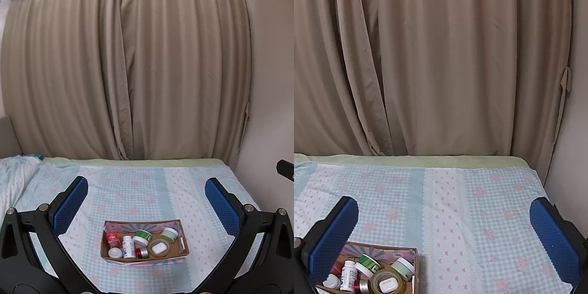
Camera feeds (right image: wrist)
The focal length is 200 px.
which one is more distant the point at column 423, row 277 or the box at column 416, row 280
point at column 423, row 277

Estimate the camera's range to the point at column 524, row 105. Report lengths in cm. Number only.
90.6

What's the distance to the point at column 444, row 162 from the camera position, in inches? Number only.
37.7

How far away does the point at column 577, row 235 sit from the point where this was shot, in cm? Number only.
7.0

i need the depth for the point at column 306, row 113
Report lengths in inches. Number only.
35.2

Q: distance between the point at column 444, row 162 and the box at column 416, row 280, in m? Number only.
0.594

